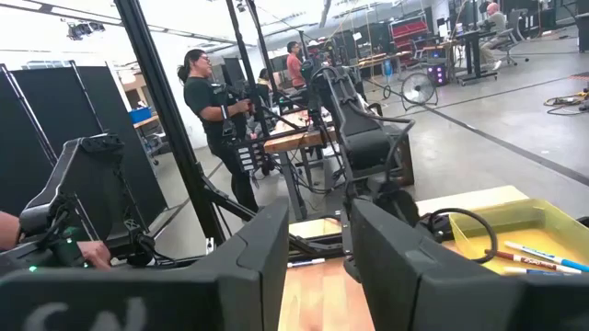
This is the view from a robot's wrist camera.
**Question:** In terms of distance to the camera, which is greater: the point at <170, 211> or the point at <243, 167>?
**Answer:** the point at <170, 211>

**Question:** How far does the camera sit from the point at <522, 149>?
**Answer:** 9.4 feet

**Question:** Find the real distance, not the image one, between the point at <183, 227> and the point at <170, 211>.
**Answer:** 1.7 feet

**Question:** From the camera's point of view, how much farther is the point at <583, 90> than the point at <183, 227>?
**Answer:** 2.4 feet

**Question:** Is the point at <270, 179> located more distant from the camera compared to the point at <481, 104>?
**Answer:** no

